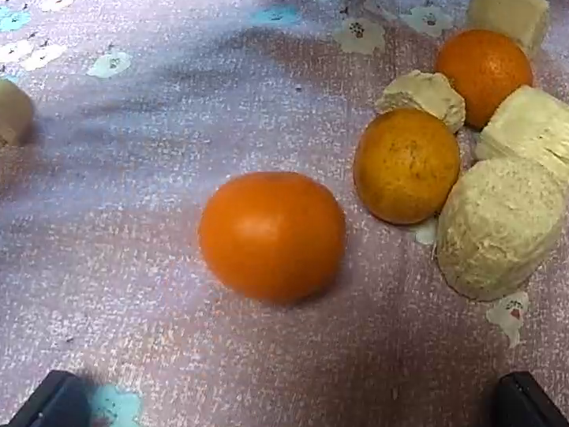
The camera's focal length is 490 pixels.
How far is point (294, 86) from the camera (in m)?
0.17
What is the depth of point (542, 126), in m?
0.12
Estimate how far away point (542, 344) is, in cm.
11.5
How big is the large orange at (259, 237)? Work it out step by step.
Actual size ≈ 3.4 cm
Endpoints: (199, 237), (345, 237)
Size in pixels = 345 − 199 = 146 px
